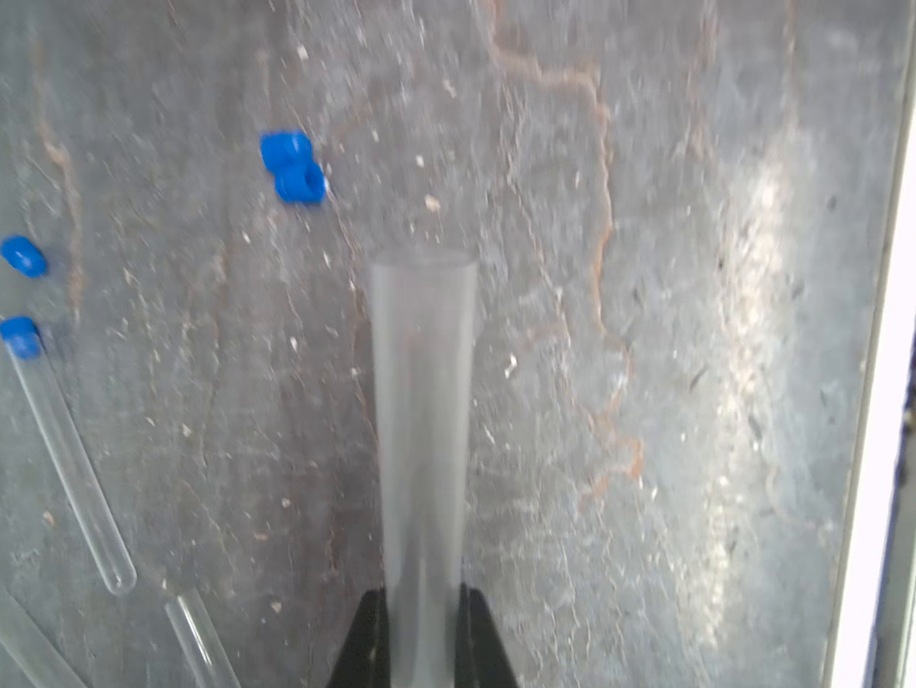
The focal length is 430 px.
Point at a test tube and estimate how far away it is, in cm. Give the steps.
Pixel: (17, 330)
Endpoints: (12, 317), (125, 594)
Span in the image = √((125 − 12)² + (594 − 317)²) = 299 px
Actual span ≈ 16.2 cm
Distance = focal length × actual span / span in the image = 430 × 16.2 / 299 = 23.3 cm
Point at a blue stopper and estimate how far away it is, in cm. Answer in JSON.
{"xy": [17, 250], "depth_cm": 24.7}
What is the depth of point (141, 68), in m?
0.24
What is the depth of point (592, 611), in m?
0.17
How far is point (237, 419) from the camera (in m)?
0.21
